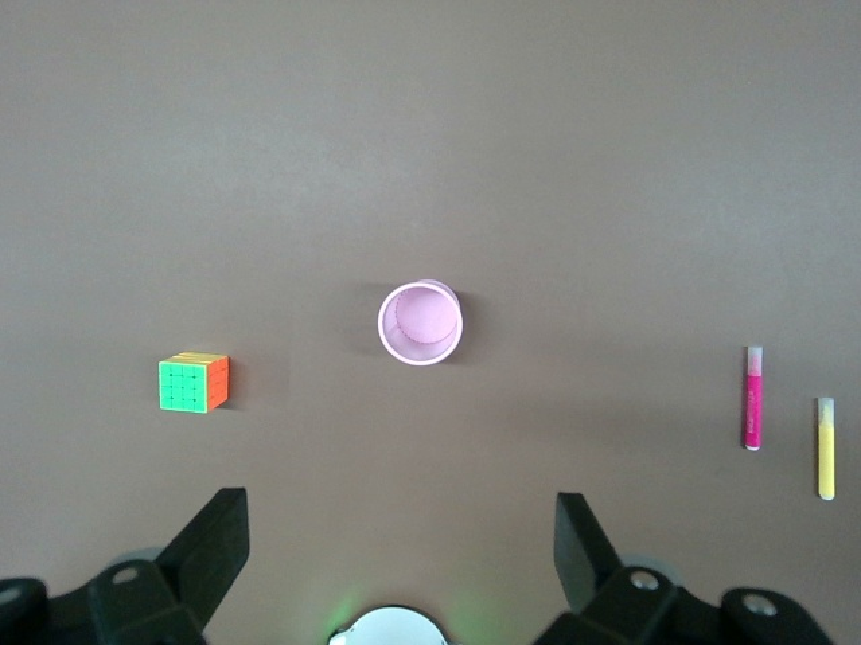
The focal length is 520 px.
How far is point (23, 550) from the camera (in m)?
0.738
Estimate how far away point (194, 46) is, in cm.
61.7
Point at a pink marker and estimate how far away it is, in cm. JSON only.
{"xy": [755, 352], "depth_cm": 63.2}
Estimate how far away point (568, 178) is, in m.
0.616
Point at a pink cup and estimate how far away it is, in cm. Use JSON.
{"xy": [420, 323], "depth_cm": 64.7}
